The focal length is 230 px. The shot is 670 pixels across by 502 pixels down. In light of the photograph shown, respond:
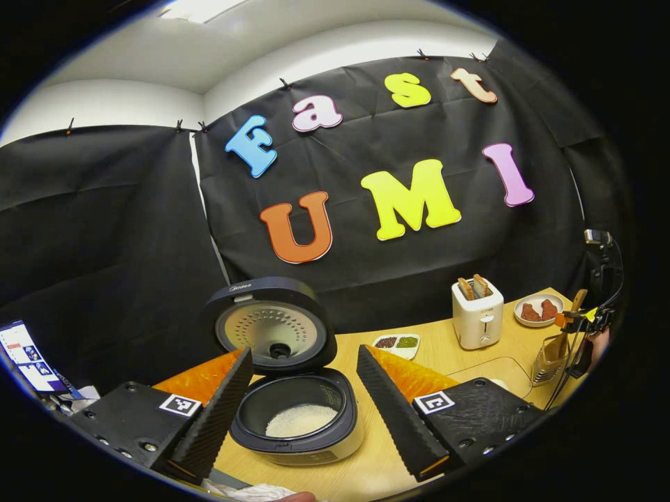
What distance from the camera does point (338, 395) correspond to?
0.317m

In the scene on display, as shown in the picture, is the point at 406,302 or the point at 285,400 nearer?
the point at 285,400

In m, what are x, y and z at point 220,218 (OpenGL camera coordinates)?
(-0.544, 0.179, -0.952)

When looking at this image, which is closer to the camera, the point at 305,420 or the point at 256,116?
the point at 305,420

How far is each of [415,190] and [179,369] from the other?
127.4 cm

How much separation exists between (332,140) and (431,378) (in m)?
0.966

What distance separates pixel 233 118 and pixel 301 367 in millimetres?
1318

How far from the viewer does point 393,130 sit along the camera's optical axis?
76.3cm

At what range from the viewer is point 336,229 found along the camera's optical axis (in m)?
0.845

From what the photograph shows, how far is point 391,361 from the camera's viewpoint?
11.7cm

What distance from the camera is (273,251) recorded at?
2.991ft

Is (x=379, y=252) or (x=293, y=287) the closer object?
(x=293, y=287)

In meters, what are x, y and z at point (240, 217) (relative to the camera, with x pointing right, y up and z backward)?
(-0.433, 0.180, -0.950)

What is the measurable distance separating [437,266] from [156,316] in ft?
3.674

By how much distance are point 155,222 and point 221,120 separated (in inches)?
30.01

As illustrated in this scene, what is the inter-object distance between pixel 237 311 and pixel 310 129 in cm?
90.2

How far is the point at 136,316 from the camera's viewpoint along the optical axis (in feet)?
1.852

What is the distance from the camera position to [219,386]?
79mm

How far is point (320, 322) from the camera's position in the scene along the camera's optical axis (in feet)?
1.081

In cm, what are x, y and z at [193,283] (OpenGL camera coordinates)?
(-62.1, -16.5, -83.3)

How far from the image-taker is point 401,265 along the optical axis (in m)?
0.792
